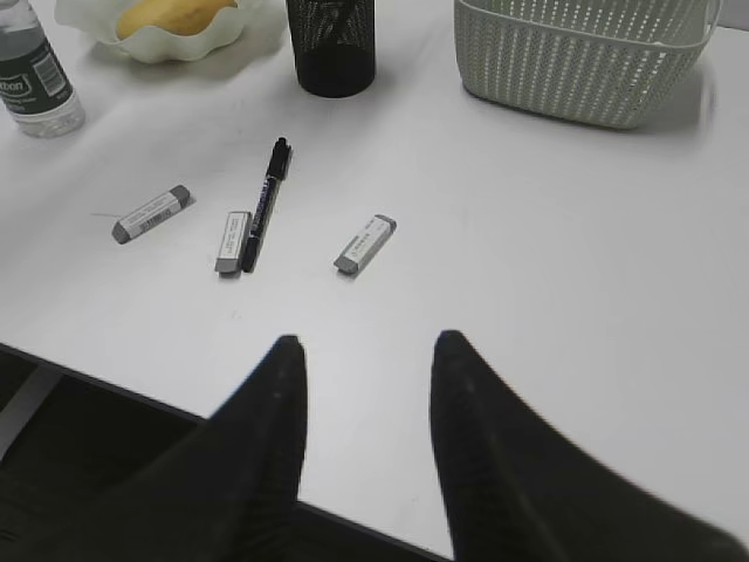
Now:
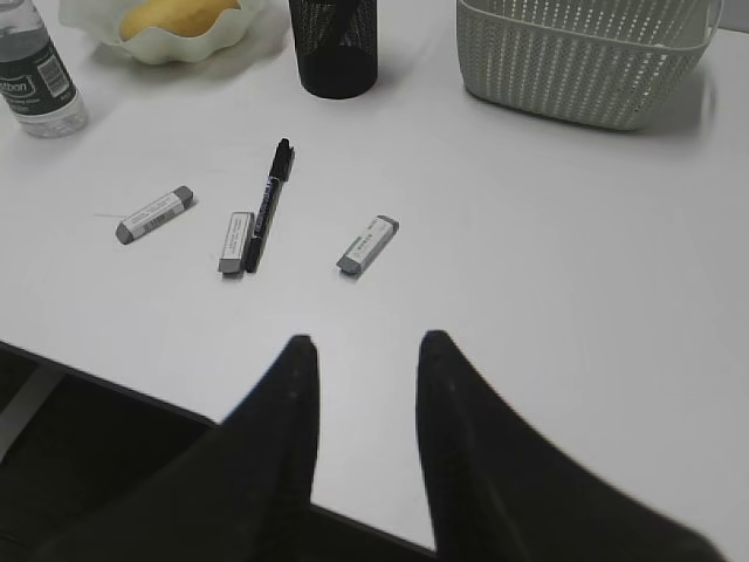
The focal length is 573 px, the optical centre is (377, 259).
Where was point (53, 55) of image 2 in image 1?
[49, 54]
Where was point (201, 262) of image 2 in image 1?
[198, 262]
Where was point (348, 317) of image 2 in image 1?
[345, 317]
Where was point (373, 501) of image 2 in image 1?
[370, 502]
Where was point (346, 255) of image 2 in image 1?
[344, 255]
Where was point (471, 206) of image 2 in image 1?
[469, 205]
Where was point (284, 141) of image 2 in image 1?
[282, 140]
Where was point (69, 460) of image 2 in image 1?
[68, 460]
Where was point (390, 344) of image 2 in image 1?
[387, 344]
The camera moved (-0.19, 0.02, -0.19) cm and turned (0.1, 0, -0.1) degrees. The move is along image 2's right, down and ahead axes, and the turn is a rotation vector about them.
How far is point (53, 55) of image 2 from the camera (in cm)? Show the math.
In image 1: (49, 54)
Lens distortion: small
With the camera's turn undone = (49, 54) rotated by (-0.1, 0, 0.1) degrees = (50, 55)
Shift in x = 50 - 53 = -3 px, too small to triangulate
Estimated depth ≈ 47.3 cm
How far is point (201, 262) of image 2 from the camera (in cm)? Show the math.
In image 1: (198, 262)
Lens distortion: small
With the camera's turn undone = (198, 262) rotated by (-0.1, 0, 0.1) degrees = (198, 263)
Shift in x = 198 - 201 = -3 px, too small to triangulate
Estimated depth ≈ 42.0 cm
